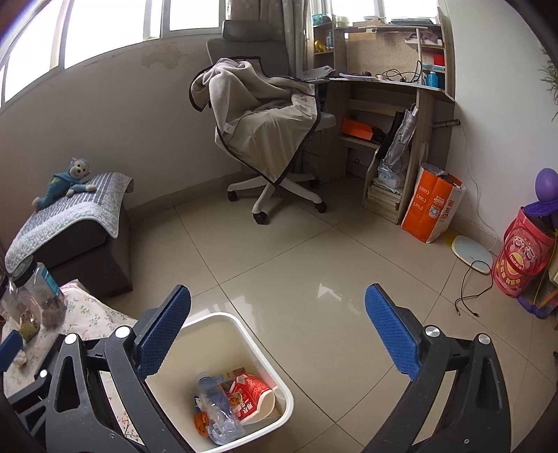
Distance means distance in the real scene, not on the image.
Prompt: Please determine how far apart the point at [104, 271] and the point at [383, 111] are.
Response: 1575 mm.

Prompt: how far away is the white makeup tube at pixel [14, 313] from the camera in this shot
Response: Can't see any white makeup tube.

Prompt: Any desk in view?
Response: Yes.

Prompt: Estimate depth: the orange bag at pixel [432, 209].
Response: 780 mm.

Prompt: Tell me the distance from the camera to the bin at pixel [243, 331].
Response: 312 mm.

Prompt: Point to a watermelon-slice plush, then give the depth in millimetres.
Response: Can't see any watermelon-slice plush.

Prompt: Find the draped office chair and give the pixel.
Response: [269, 139]

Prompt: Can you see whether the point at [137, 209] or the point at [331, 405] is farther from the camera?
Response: The point at [137, 209].

